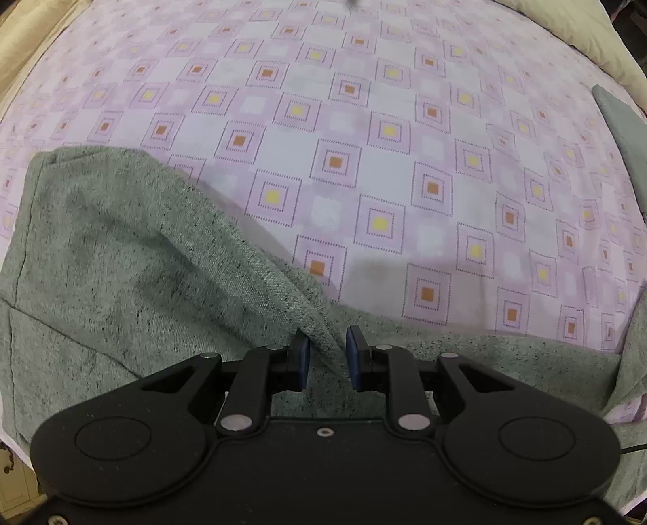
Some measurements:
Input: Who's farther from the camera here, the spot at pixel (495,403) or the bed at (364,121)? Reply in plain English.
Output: Given the spot at pixel (495,403) and the bed at (364,121), the farther one from the lens is the bed at (364,121).
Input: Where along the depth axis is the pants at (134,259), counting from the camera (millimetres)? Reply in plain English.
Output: The estimated depth of the pants at (134,259) from the camera is 173 mm.
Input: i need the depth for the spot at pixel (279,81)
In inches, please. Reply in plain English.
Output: The range from the camera to the spot at pixel (279,81) is 9.1 in.
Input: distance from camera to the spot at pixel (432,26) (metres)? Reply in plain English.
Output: The distance from the camera to the spot at pixel (432,26) is 0.277 m.
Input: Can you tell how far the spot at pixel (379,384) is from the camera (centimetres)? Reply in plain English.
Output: The spot at pixel (379,384) sits 9.9 cm from the camera.
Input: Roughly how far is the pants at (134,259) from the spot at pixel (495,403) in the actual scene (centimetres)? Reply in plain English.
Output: As the crow flies, the pants at (134,259) to the spot at pixel (495,403) is 21.0 cm.
